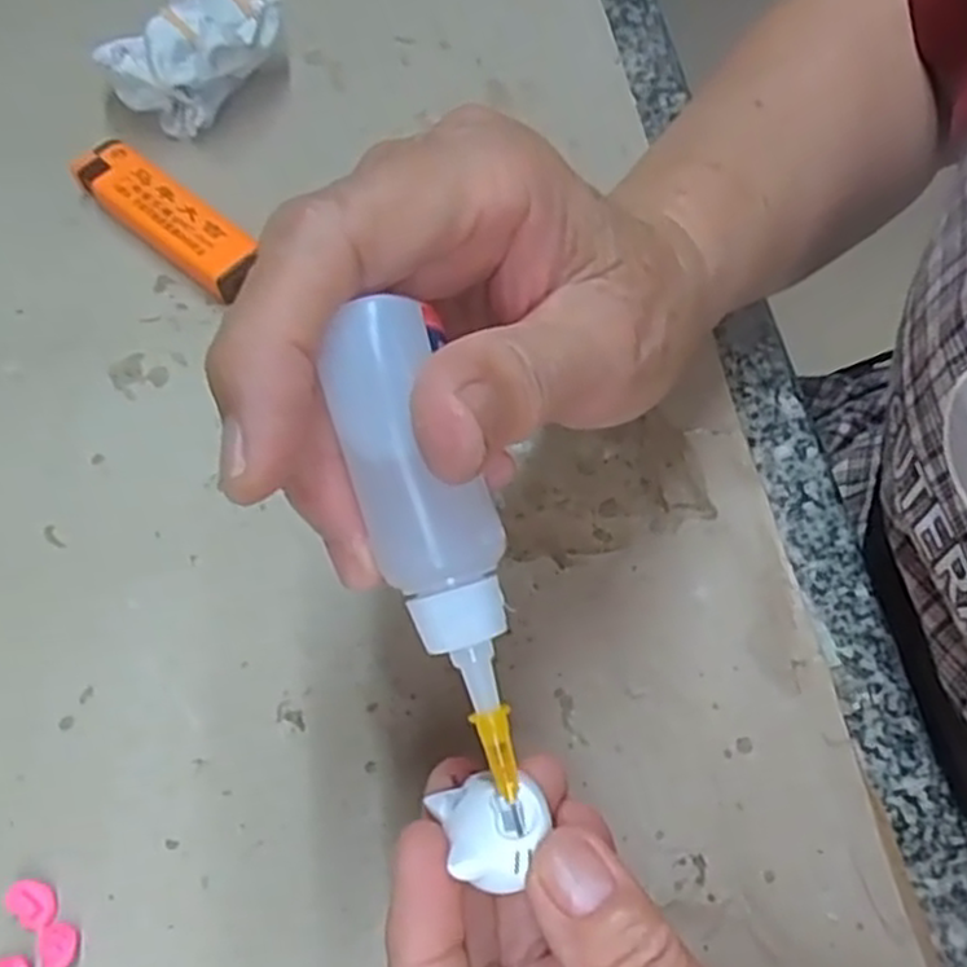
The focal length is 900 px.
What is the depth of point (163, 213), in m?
0.31
